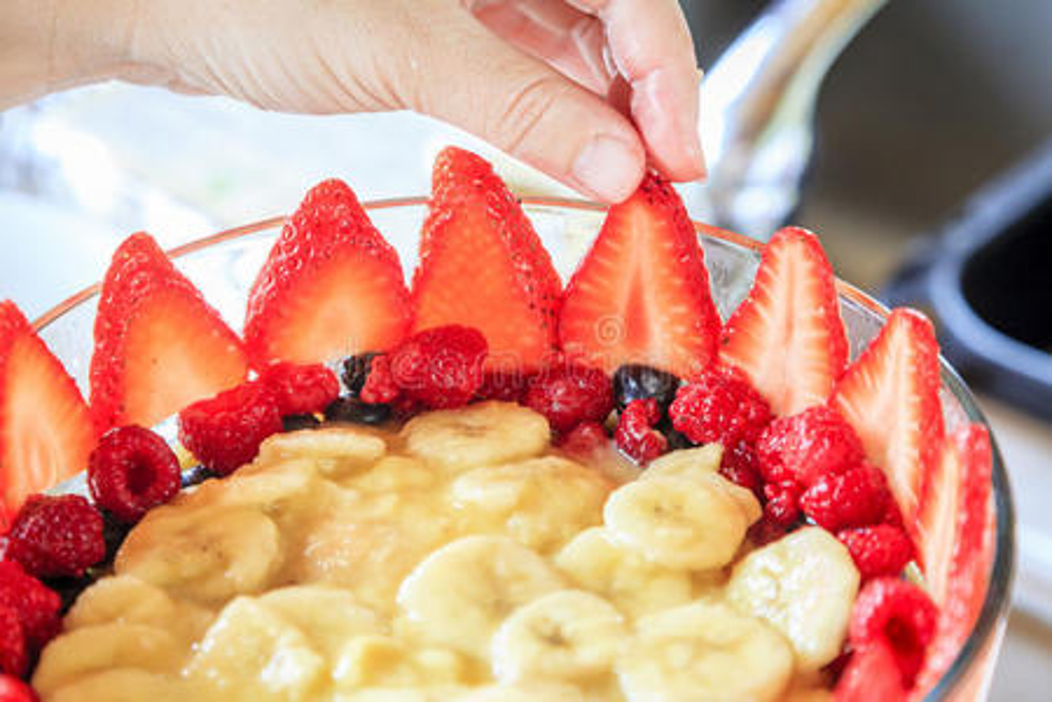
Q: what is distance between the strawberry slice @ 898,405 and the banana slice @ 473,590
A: approximately 9.0 centimetres
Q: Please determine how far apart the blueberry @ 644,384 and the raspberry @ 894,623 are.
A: approximately 8.5 centimetres
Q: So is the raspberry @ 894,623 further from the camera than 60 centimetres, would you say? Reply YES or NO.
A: NO
